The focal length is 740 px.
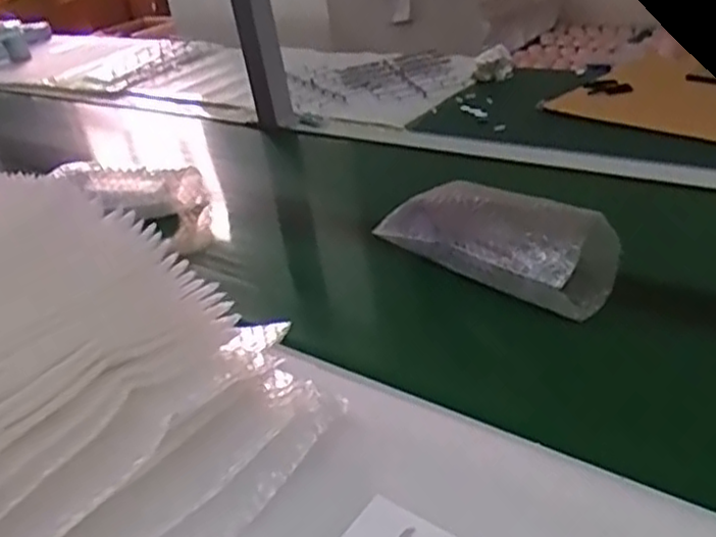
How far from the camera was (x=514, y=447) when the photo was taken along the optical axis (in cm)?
46.5

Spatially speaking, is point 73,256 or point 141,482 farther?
point 73,256

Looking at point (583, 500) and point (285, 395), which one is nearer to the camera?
point (583, 500)

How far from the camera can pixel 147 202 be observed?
0.822 meters

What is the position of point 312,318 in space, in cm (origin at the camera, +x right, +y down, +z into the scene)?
(-6.6, 7.2, 106.9)

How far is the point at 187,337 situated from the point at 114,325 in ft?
0.161

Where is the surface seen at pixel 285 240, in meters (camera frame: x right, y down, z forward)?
(-0.110, -0.042, 1.116)

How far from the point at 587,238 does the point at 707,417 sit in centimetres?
15.7

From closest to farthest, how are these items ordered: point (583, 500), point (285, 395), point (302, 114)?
1. point (583, 500)
2. point (285, 395)
3. point (302, 114)

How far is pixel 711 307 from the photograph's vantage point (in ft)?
1.791

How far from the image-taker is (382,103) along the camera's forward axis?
1087mm

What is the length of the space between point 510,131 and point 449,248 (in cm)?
35.2

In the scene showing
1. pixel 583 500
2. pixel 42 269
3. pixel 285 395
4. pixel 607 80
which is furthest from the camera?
pixel 607 80

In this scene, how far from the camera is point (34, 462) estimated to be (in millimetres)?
422

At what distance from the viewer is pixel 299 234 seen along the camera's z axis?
1108 millimetres

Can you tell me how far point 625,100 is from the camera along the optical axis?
3.162ft

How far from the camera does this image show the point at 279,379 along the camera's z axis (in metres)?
0.508

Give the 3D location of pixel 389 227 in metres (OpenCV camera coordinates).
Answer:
(0.029, -0.039, 0.693)

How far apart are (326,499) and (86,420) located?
0.506ft

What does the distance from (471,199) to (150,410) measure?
1.058ft

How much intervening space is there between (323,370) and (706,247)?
44.6 cm

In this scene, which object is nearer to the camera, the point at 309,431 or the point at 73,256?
the point at 309,431

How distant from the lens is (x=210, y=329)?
0.521 meters
